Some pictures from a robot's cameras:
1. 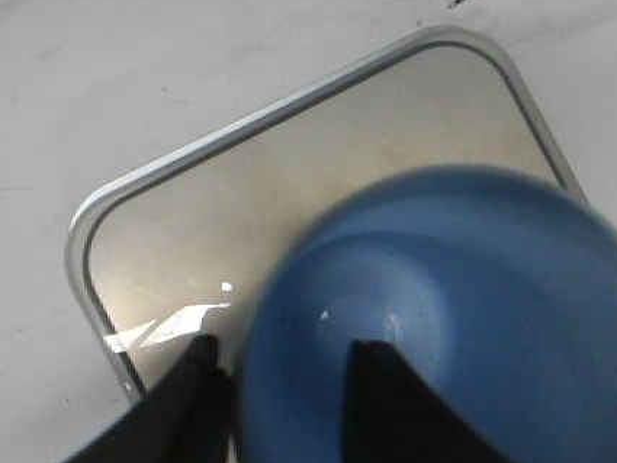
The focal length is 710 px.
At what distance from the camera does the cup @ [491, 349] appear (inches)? Approximately 6.9 inches.
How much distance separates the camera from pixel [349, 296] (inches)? Looks like 7.3 inches.
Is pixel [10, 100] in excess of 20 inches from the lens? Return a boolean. false
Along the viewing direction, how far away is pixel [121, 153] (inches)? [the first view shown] Somewhere near 9.3 inches.
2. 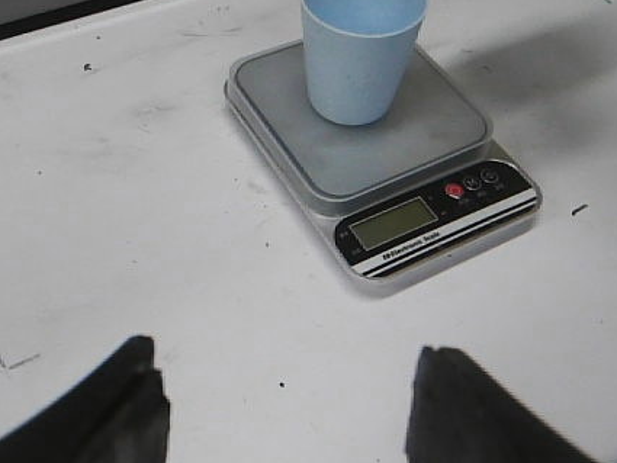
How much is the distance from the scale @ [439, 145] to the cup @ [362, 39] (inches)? 4.0 inches
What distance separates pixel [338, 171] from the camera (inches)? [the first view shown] 7.9 inches from the camera.
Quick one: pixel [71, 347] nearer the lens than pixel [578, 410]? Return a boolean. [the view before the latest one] false
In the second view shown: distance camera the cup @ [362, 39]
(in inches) 15.5 inches from the camera.
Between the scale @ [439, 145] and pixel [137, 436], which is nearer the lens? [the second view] The closer one is pixel [137, 436].
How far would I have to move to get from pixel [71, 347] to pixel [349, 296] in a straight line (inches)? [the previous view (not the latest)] Around 4.0 inches, point to point.
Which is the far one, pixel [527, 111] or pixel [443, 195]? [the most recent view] I think pixel [527, 111].
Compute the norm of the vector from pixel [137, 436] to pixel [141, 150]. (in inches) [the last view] That's roughly 16.3 inches.
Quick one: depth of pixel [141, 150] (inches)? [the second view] The camera is 19.5 inches from pixel [141, 150].
